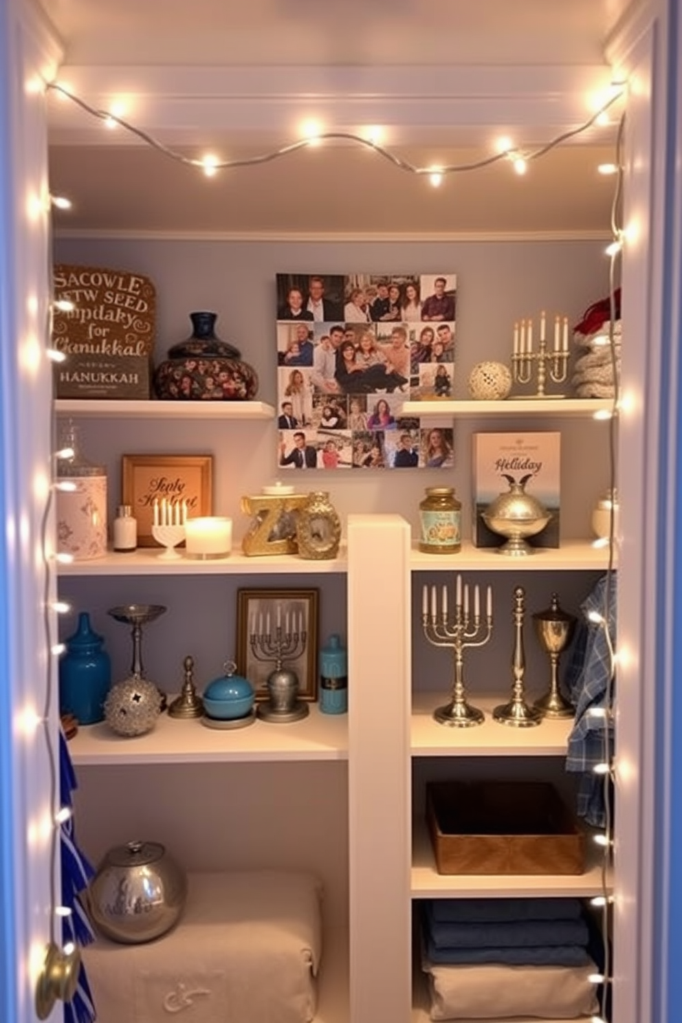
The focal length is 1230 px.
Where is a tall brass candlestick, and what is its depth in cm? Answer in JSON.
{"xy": [518, 670], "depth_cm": 244.8}
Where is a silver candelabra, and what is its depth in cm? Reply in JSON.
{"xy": [458, 641], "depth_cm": 244.0}
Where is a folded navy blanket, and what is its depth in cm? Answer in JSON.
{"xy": [508, 955], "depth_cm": 231.8}
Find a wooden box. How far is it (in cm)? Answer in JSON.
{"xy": [502, 829], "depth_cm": 252.6}
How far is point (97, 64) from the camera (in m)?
1.86
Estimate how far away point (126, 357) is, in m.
2.39
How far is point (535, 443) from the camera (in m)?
2.50
